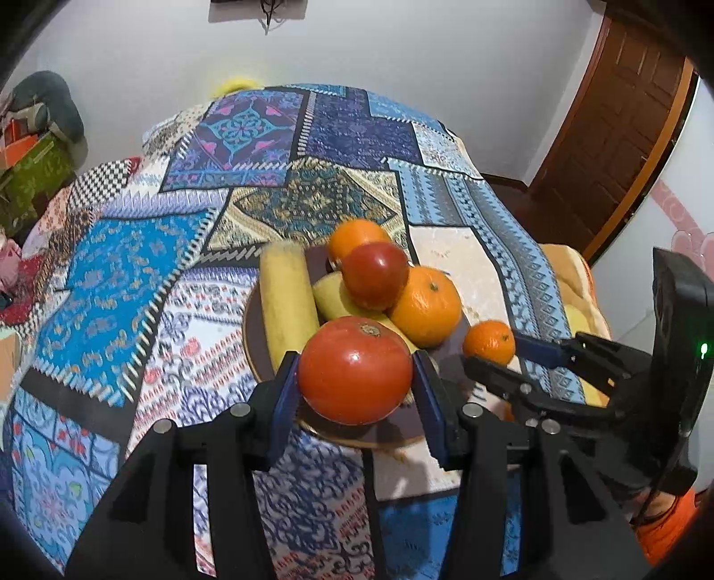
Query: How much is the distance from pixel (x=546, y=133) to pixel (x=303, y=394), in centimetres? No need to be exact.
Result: 239
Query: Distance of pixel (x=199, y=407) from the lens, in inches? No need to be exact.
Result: 6
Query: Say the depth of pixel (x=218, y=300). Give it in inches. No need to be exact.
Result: 8
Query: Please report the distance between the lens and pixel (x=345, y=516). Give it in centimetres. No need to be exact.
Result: 12
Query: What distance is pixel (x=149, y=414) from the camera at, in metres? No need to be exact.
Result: 0.14
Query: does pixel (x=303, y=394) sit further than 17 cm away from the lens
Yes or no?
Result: no
